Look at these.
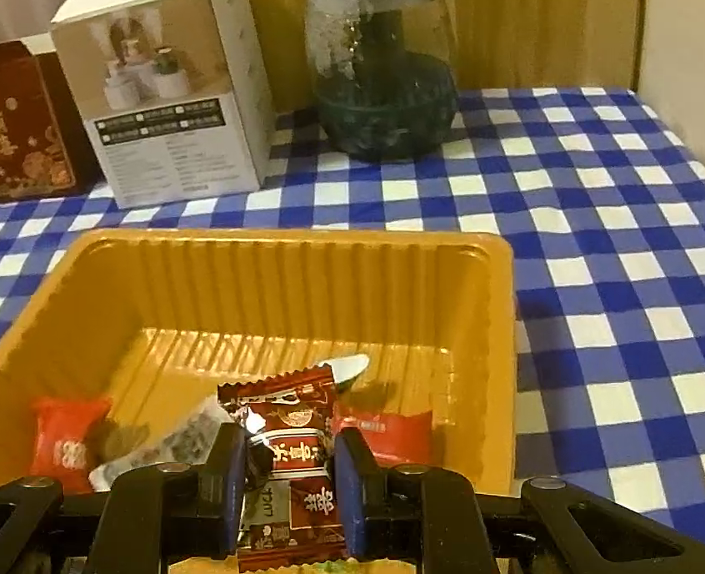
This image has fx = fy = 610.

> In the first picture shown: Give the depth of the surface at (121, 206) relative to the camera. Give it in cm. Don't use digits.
Fifty-two centimetres
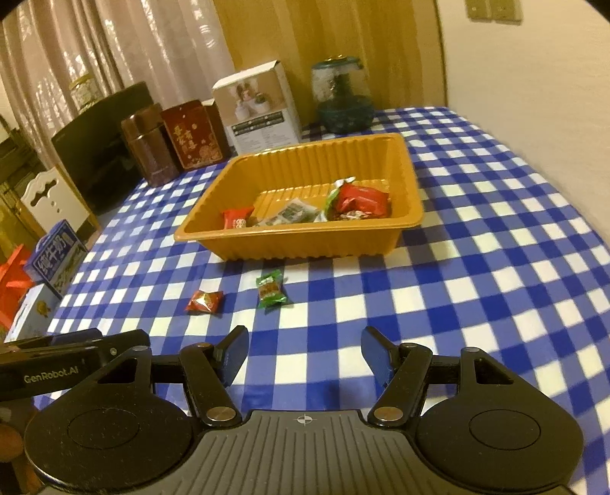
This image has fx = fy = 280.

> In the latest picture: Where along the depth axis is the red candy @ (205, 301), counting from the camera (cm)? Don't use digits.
Twenty-nine centimetres
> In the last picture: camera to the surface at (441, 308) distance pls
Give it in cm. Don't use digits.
Twenty-three centimetres
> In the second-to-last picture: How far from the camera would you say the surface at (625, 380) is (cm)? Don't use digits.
Thirty-three centimetres
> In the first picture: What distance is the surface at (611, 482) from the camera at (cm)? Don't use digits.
Twenty-eight centimetres
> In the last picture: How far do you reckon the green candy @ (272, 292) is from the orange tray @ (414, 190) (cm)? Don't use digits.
Seventeen centimetres
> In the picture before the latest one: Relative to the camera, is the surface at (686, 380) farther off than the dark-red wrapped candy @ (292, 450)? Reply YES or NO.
YES
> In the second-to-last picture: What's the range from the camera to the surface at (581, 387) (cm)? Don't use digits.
Thirty-three centimetres
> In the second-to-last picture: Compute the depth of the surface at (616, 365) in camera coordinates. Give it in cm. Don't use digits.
Thirty-four centimetres
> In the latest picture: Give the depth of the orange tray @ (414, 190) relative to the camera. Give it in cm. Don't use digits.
Twenty-six centimetres
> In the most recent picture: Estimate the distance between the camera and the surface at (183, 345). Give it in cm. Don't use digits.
Twenty-seven centimetres
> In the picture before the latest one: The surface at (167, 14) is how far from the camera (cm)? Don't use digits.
Forty centimetres
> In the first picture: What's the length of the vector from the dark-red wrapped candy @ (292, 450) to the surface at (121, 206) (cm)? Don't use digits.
Forty-four centimetres
